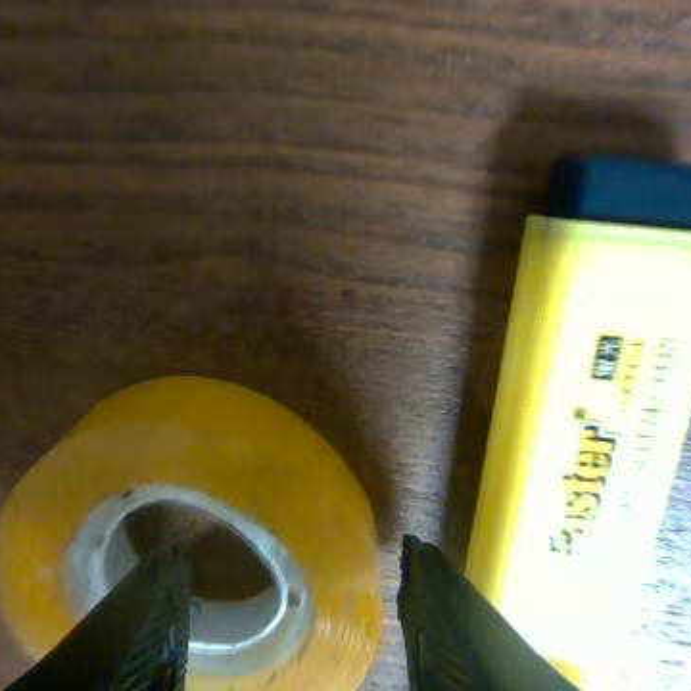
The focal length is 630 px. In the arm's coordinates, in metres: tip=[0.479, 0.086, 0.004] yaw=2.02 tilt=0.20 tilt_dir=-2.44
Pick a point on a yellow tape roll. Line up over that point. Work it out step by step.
Yellow tape roll: at (267, 471)
Spot straight below the gripper: (296, 571)
Offset right in the image ≈ -0.003 m
Offset up in the image ≈ 0.018 m
Image right, in the arm's axes = (cos(yaw), sin(yaw)) = (cos(2.02), sin(2.02)) = (-0.434, 0.901)
Image up, in the arm's axes = (-sin(yaw), cos(yaw)) = (-0.901, -0.434)
Move = offset right × image right + offset up × image up = -0.003 × (-0.434, 0.901) + 0.018 × (-0.901, -0.434) = (-0.015, -0.011) m
New position = tip + move = (0.479, 0.086) + (-0.015, -0.011) = (0.464, 0.075) m
Length of the move = √((-0.015)² + (-0.011)²) = 0.019 m
Lined up before moving (within 0.02 m)? 0.019 < 0.02, so yes
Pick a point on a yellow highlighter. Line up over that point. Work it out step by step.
Yellow highlighter: at (601, 442)
Spot straight below the gripper: (296, 571)
Offset right in the image ≈ 0.042 m
Offset up in the image ≈ 0.023 m
Image right, in the arm's axes = (cos(yaw), sin(yaw)) = (cos(2.02), sin(2.02)) = (-0.434, 0.901)
Image up, in the arm's axes = (-sin(yaw), cos(yaw)) = (-0.901, -0.434)
Move = offset right × image right + offset up × image up = 0.042 × (-0.434, 0.901) + 0.023 × (-0.901, -0.434) = (-0.039, 0.028) m
New position = tip + move = (0.479, 0.086) + (-0.039, 0.028) = (0.440, 0.114) m
Length of the move = √((-0.039)² + 0.028²) = 0.048 m
Lined up before moving (within 0.02 m)? 0.048 ≥ 0.02, so no
